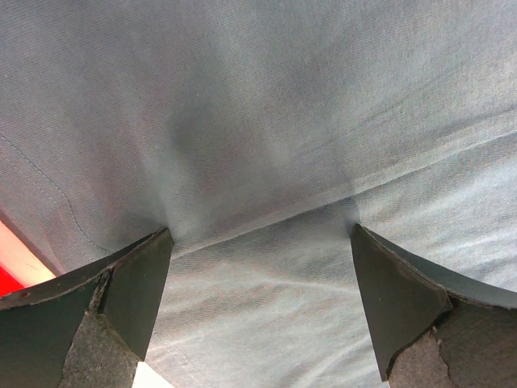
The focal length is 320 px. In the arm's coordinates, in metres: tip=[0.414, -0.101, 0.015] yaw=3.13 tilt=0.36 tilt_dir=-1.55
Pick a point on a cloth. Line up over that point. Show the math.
Cloth: pixel (239, 124)
Spot straight below the gripper: (259, 226)
Error right in the picture ≈ -0.007 m
Error up in the picture ≈ 0.052 m
Picture right, in the arm's axes = (cos(yaw), sin(yaw)) = (cos(3.13), sin(3.13)) = (-1.000, 0.012)
Picture up, in the arm's axes = (-sin(yaw), cos(yaw)) = (-0.012, -1.000)
Move = error right × picture right + error up × picture up = -0.007 × (-1.000, 0.012) + 0.052 × (-0.012, -1.000) = (0.006, -0.052) m
Goal = tip + move = (0.414, -0.101) + (0.006, -0.052) = (0.420, -0.153) m
Length of the move = √(0.006² + (-0.052)²) = 0.052 m
Already lined up (within 0.02 m)? 0.052 ≥ 0.02, so no
